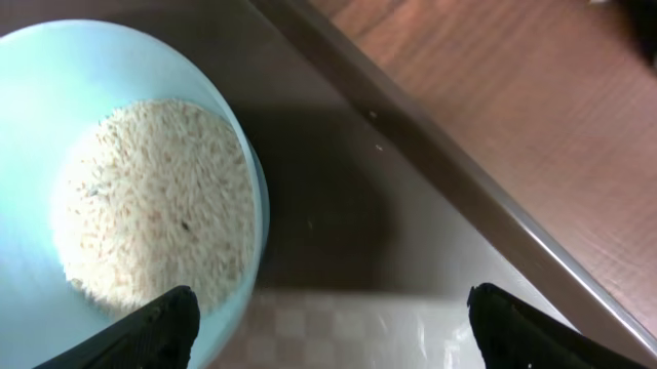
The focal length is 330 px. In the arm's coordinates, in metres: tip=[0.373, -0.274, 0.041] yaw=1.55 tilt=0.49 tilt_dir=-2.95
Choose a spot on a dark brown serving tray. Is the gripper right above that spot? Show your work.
Dark brown serving tray: at (359, 159)
Going straight down, the gripper lands at: (339, 270)
Error right in the image ≈ 0.007 m
Error up in the image ≈ 0.045 m
Image right, in the arm's axes = (cos(yaw), sin(yaw)) = (cos(1.55), sin(1.55)) = (0.021, 1.000)
Image up, in the arm's axes = (-sin(yaw), cos(yaw)) = (-1.000, 0.021)
Move = error right × image right + error up × image up = 0.007 × (0.021, 1.000) + 0.045 × (-1.000, 0.021) = (-0.045, 0.008) m
Target = tip + move = (0.373, -0.274) + (-0.045, 0.008) = (0.328, -0.266) m
Length of the move = √((-0.045)² + 0.008²) = 0.046 m
Lined up (within 0.02 m)? 0.046 ≥ 0.02, so no
